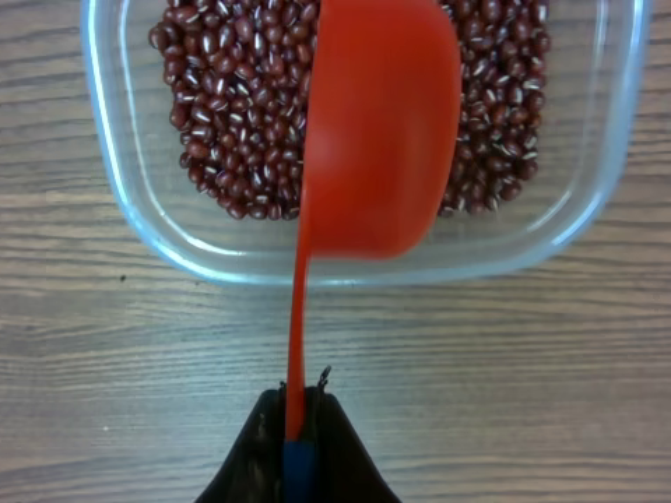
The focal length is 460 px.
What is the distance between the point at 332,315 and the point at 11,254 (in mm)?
166

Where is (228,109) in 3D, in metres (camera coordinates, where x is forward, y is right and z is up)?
(0.168, -0.040, 0.053)

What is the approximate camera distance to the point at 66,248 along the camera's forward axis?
8.62 inches

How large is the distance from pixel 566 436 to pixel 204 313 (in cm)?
21.8

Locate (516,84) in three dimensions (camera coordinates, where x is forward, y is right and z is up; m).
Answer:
(0.162, 0.063, 0.059)

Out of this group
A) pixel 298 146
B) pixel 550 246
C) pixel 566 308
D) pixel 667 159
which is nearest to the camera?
pixel 550 246

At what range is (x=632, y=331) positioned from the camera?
0.25 meters

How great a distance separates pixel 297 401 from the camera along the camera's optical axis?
82mm

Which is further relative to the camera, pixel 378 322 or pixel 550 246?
pixel 378 322

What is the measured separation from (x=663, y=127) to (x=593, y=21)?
5.9 cm

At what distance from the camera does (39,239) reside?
217 mm

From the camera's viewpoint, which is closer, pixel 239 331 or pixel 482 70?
pixel 482 70

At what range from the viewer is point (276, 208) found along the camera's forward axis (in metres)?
0.18

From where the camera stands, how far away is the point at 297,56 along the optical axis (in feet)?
0.52

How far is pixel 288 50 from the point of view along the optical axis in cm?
15.8

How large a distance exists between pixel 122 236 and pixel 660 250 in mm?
265

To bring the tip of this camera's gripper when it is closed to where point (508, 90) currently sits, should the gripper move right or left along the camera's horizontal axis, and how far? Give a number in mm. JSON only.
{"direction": "right", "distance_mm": 66}

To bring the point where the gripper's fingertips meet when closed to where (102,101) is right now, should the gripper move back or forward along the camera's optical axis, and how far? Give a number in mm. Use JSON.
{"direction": "forward", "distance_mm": 33}

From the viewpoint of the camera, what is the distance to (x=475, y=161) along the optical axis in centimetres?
17.1

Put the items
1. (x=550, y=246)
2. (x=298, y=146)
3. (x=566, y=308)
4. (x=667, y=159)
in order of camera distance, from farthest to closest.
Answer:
1. (x=566, y=308)
2. (x=667, y=159)
3. (x=298, y=146)
4. (x=550, y=246)

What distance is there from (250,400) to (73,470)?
0.12m

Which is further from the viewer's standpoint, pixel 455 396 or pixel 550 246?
pixel 455 396

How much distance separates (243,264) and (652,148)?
19.8cm

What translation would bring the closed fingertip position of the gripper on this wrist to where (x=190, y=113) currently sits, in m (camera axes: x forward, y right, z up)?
(0.068, -0.048, 0.085)

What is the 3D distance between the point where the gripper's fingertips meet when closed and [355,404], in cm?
17.0

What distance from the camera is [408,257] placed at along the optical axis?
0.23m

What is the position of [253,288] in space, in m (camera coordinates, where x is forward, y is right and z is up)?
(0.230, -0.042, -0.019)
